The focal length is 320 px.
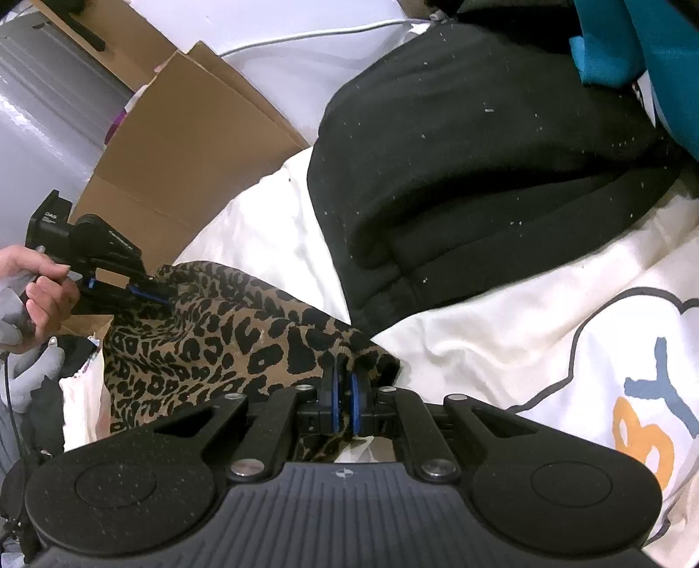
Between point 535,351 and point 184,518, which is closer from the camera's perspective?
point 184,518

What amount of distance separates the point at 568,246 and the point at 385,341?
115mm

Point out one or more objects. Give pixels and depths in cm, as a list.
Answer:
- white printed bedding [503, 332]: 14.8 cm

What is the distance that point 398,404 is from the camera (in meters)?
0.089

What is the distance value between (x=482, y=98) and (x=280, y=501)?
0.819 ft

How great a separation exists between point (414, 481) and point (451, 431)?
32mm

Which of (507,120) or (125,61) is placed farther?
(125,61)

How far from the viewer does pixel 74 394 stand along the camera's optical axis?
1.744 ft

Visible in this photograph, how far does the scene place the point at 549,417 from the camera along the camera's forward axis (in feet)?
0.382

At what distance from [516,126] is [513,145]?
17mm

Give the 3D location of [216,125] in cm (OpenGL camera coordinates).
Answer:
(-18.6, 24.4, -39.5)

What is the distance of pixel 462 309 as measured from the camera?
0.163 m

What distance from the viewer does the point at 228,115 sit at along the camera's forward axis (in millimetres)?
389

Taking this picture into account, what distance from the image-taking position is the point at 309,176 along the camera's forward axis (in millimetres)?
315

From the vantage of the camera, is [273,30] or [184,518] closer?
[184,518]

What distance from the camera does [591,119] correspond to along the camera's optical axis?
139 millimetres

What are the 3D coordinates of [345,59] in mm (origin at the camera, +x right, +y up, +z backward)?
(-1, 333, -373)

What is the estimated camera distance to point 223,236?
0.417 meters
